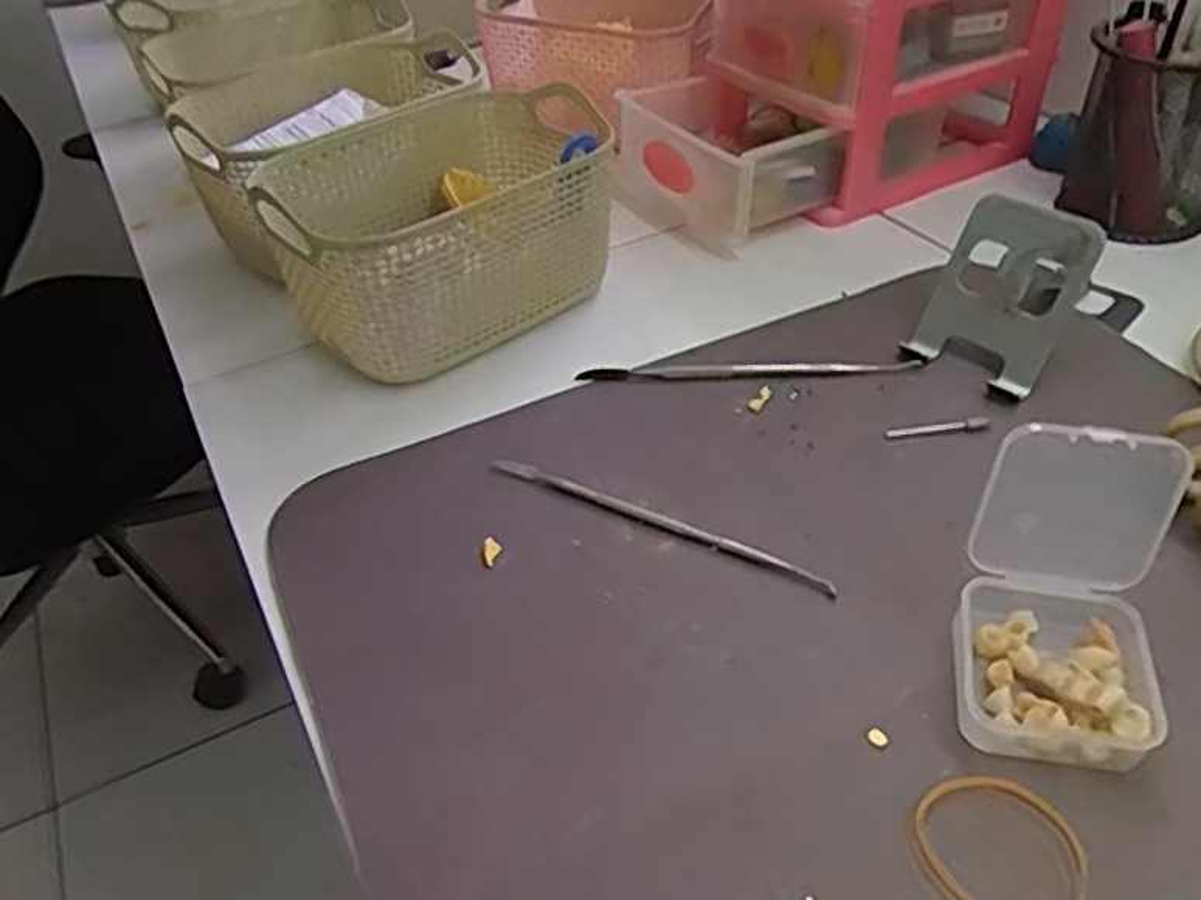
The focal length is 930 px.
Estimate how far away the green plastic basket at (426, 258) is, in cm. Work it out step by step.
Opposite edges: (284, 287), (612, 159)
Physical size across the line of sight ≈ 18.2 cm
Size in pixels = √((612 - 284)² + (287 - 159)²) = 352 px
Distance = focal length · physical size / size in pixels = 930 · 18.2 / 352 = 48.1 cm
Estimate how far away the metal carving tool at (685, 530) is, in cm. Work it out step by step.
Opposite edges: (496, 461), (837, 589)
Physical size across the line of sight ≈ 14.1 cm
Size in pixels = √((837 - 496)² + (589 - 461)²) = 364 px
Distance = focal length · physical size / size in pixels = 930 · 14.1 / 364 = 36.0 cm
